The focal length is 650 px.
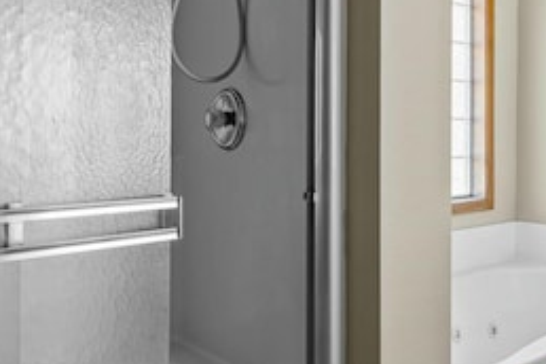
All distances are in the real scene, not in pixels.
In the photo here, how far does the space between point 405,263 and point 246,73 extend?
0.52 metres

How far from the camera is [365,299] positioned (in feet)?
4.43

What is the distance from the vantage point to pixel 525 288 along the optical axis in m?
3.11

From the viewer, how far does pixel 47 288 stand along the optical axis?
109 cm

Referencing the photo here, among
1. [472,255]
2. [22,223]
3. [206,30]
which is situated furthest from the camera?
[472,255]

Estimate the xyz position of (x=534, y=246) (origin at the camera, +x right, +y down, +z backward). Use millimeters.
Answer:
(1361, 330, -3284)

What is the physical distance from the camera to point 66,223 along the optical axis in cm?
110

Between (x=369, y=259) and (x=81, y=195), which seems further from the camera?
(x=369, y=259)

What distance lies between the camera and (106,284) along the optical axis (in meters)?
1.15

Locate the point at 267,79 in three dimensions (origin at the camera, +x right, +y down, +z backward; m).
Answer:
(-0.01, -0.21, -1.33)

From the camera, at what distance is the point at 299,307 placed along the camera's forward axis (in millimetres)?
1381

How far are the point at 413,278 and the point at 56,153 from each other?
76 centimetres

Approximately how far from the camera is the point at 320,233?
1.35 m

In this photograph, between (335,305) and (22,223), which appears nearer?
(22,223)

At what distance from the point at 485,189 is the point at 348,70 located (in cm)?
215

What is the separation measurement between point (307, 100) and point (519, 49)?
2.38 meters

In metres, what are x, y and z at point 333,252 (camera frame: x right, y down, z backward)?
(0.13, 0.14, -1.36)

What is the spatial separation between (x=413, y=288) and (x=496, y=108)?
2129 mm

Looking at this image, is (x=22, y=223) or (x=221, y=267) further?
(x=221, y=267)

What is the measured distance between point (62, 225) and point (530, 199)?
2.80 meters

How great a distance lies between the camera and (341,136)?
1353 millimetres

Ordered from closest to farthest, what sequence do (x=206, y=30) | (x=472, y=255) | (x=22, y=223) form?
1. (x=22, y=223)
2. (x=206, y=30)
3. (x=472, y=255)

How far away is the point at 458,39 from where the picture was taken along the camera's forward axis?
3.22m
